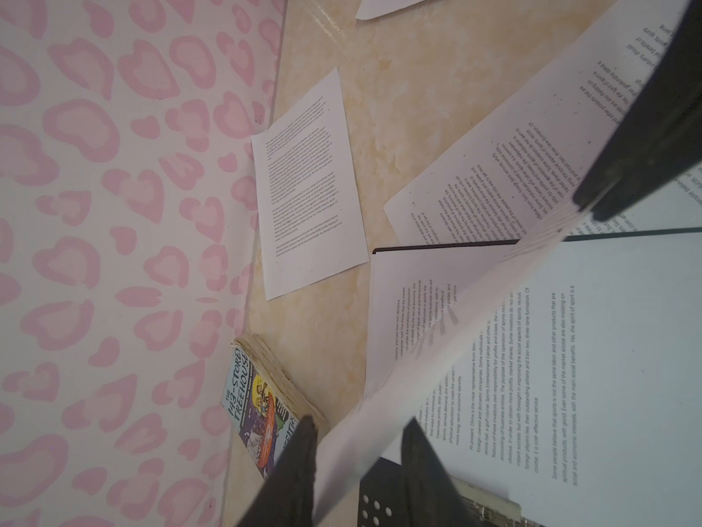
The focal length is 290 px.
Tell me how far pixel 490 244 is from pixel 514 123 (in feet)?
0.370

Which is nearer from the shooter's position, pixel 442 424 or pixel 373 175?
pixel 442 424

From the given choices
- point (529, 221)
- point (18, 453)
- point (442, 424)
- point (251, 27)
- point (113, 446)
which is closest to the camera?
point (529, 221)

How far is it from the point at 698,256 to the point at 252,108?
2.026 feet

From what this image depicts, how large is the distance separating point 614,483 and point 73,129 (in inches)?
25.19

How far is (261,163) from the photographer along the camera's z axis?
21.55 inches

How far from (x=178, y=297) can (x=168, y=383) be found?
123mm

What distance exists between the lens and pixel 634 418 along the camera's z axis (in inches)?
8.02

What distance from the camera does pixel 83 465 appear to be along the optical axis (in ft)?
1.291

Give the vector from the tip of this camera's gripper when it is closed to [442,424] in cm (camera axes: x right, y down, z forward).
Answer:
(8.8, 9.6, 19.2)

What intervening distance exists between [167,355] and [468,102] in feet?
1.729

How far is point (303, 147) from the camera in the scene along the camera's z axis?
0.483 m

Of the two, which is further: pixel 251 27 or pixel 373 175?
pixel 251 27

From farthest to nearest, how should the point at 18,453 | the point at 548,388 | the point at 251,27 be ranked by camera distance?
the point at 251,27 → the point at 18,453 → the point at 548,388

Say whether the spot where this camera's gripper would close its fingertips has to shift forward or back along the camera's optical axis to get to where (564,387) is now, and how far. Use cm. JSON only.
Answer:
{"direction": "forward", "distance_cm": 13.6}

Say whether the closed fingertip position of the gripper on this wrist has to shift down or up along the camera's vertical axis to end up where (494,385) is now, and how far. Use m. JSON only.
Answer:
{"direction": "down", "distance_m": 0.053}

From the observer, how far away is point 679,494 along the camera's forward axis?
0.186 m

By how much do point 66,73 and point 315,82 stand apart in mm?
320

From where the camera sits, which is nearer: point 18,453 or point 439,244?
point 439,244

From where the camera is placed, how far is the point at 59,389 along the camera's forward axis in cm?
37.5

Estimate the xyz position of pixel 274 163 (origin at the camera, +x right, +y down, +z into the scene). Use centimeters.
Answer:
(-13.6, -16.6, 52.7)

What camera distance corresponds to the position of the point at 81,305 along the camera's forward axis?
0.387 meters

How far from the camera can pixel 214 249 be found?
1.681ft

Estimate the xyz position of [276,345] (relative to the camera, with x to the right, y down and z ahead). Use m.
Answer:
(-0.116, 0.120, 0.464)

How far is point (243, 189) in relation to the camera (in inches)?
21.61

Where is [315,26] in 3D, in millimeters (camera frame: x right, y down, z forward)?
(-60, -378, 502)

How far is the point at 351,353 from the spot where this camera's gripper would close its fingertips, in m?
0.284
